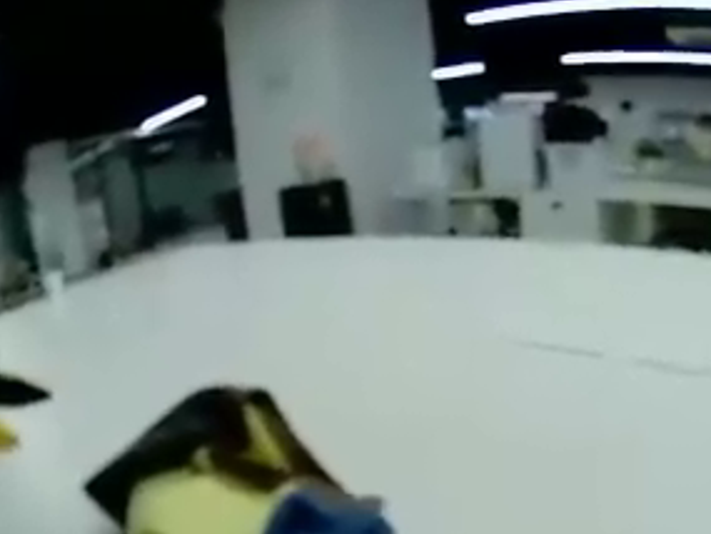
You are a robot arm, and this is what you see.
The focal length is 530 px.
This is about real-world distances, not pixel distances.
Point [654, 213] lies at a distance from point [707, 315] of about 2.86 metres.
From the camera's viewpoint, the farther of point [557, 150] and point [515, 273] is point [557, 150].
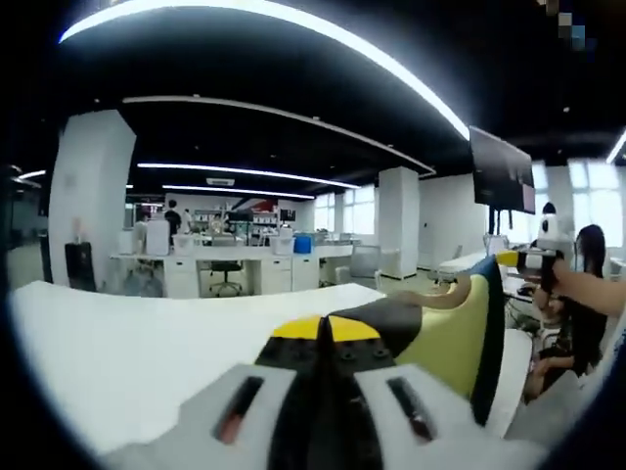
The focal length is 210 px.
Point [287, 271] lies at a distance from point [330, 69] of about 2.49 metres.
From the camera's viewpoint, the farther of point [319, 192] and point [403, 221] is point [319, 192].
